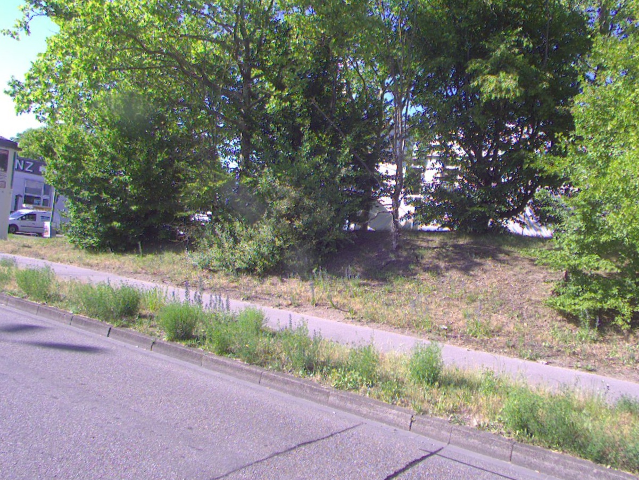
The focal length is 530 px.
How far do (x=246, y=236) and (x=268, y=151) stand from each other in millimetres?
3317

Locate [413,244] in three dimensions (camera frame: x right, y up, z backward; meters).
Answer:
(2.69, -0.11, -14.83)

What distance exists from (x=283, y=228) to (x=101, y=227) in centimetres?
732

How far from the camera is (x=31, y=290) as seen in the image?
384 inches

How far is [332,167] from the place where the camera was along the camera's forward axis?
16040 millimetres

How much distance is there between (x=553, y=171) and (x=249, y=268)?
7830 millimetres

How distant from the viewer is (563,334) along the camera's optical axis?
9.28 metres

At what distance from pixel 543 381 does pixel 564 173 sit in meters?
5.76

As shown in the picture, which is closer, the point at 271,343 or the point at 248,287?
the point at 271,343

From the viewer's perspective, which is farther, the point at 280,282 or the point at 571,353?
the point at 280,282

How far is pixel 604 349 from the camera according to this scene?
8699mm

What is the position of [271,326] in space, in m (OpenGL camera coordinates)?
(-0.82, -1.43, -9.03)

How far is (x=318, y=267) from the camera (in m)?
13.8

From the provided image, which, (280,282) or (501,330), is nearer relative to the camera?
(501,330)

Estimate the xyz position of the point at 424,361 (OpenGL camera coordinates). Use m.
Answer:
(1.23, -1.38, -6.05)

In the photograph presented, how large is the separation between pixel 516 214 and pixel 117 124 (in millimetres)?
12728

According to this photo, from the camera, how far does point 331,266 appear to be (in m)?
14.2

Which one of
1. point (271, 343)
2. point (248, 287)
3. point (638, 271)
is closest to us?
point (271, 343)

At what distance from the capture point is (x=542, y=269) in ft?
39.6

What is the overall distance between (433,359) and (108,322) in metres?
5.15

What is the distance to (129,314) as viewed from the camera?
872cm

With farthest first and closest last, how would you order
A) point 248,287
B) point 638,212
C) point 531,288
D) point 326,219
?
point 326,219, point 248,287, point 531,288, point 638,212

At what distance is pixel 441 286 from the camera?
1204cm
